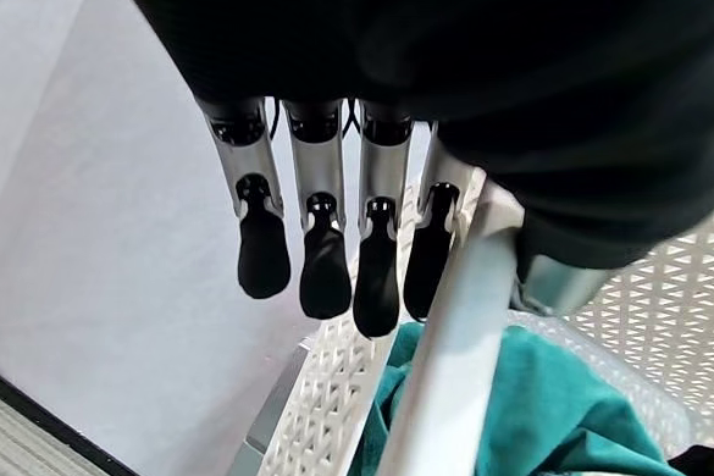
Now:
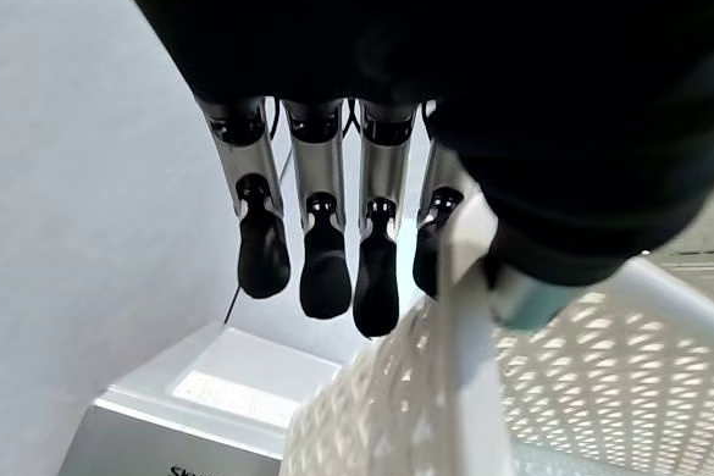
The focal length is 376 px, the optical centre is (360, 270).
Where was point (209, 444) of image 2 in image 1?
hidden
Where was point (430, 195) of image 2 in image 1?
on the gripper
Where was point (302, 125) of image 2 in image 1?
on the gripper
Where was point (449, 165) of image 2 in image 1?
on the gripper
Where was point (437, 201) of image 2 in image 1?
on the gripper
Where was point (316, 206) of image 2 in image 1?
on the gripper
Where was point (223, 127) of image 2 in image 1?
on the gripper
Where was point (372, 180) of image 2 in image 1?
on the gripper
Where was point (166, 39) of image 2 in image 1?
on the gripper
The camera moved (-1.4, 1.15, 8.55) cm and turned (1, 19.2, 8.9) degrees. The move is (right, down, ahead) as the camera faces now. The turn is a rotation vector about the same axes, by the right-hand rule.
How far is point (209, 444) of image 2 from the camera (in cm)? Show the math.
Match in image 1: hidden, so can't triangulate
Depth ≈ 24.5 cm
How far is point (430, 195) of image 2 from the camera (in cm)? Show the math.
Match in image 1: it moves with the camera, so can't triangulate
Depth ≈ 11.7 cm
